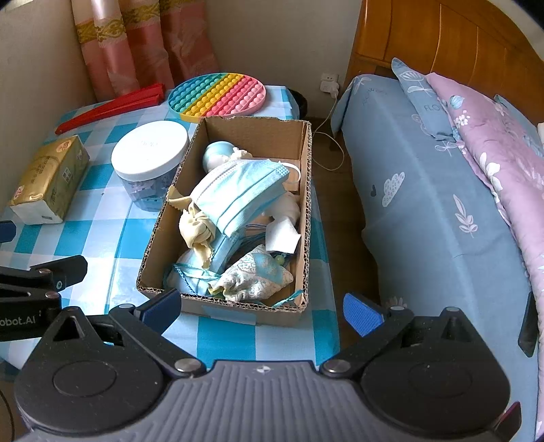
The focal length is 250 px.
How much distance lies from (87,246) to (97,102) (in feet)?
2.040

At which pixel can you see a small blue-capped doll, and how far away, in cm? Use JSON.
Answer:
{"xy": [216, 153], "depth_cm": 28.5}

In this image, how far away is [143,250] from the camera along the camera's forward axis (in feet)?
0.898

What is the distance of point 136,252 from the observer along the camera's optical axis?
27.3 centimetres

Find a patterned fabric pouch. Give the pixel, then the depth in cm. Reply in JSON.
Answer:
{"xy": [252, 279], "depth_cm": 21.1}

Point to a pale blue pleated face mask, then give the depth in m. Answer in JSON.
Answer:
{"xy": [238, 190], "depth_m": 0.218}

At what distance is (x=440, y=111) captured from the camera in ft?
2.079

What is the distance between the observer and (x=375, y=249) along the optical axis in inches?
29.60

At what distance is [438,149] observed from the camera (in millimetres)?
600

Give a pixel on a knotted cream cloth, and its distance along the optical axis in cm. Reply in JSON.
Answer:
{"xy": [197, 228], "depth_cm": 21.6}

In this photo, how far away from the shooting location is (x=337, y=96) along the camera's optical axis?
1099mm

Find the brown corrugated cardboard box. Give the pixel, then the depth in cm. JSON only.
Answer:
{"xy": [308, 211], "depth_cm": 22.0}

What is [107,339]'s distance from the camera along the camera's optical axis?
0.075 metres

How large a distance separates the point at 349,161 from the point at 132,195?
996 millimetres

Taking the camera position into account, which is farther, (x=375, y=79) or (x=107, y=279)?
(x=375, y=79)

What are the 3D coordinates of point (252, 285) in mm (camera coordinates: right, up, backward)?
(-9, -44, -212)

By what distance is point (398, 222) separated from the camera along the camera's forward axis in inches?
24.84

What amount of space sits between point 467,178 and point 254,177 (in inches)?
26.89

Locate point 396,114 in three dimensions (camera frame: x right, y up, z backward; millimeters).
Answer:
(437, 391, -682)

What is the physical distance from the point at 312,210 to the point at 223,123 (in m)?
0.160

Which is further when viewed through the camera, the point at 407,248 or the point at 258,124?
the point at 407,248

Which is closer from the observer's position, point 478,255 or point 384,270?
point 478,255
